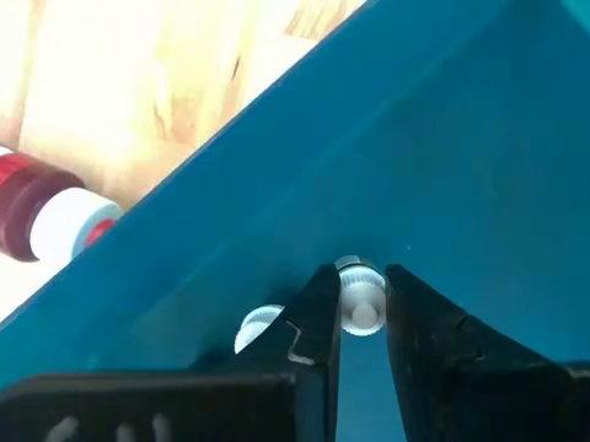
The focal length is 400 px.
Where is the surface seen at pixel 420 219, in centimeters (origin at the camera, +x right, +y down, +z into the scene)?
(4.6, -0.1, 14.3)

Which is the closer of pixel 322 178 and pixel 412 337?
pixel 412 337

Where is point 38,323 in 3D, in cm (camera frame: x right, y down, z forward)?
(-6.4, 2.6, 10.6)

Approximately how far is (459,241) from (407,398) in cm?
7.5

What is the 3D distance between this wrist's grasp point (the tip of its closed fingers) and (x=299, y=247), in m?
0.047

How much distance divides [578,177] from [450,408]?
0.378 feet

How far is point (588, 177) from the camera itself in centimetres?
13.3

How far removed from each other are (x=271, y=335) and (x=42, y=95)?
0.155 meters

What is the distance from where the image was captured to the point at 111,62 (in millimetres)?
163

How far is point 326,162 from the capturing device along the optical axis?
14.7 centimetres

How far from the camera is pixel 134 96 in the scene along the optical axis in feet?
0.531

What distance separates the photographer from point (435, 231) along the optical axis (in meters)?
0.142

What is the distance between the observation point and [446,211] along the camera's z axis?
0.463ft

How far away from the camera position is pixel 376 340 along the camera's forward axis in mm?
145

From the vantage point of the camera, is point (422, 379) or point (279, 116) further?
point (279, 116)

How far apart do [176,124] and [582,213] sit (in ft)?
0.506

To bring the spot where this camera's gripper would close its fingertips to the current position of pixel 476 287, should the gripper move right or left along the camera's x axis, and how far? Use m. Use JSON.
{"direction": "right", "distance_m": 0.045}

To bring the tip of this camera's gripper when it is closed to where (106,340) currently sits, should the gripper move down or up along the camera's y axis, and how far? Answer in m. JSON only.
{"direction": "down", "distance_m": 0.028}

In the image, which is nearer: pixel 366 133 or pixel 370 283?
pixel 370 283

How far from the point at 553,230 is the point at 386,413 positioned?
0.090 m

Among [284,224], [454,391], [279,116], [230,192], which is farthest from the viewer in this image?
[284,224]

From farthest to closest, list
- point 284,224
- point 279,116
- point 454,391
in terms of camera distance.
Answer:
point 284,224, point 279,116, point 454,391

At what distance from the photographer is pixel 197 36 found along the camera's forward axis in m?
0.158

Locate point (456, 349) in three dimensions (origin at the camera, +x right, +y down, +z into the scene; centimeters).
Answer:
(2.6, 2.1, 6.2)

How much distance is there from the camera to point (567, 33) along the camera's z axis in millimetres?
134

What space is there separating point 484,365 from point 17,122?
188 mm

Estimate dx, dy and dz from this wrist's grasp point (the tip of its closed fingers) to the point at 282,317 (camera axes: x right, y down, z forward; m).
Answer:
(-0.023, 0.000, -0.032)
